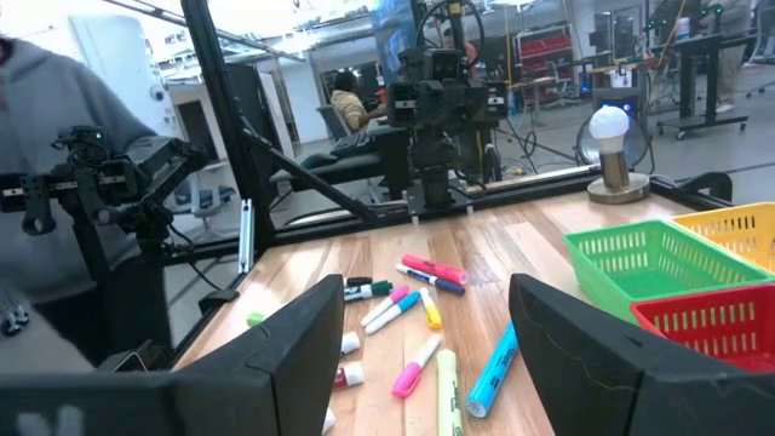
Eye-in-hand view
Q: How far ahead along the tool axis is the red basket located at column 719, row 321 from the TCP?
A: About 16.3 centimetres
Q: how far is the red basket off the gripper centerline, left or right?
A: 24.9 centimetres to the right
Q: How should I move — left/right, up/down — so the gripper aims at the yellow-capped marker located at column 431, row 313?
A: 3.7 centimetres to the right, then 19.8 centimetres down
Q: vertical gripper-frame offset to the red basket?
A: 12.6 centimetres down
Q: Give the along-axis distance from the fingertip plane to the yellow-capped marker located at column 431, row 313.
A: About 28.3 centimetres
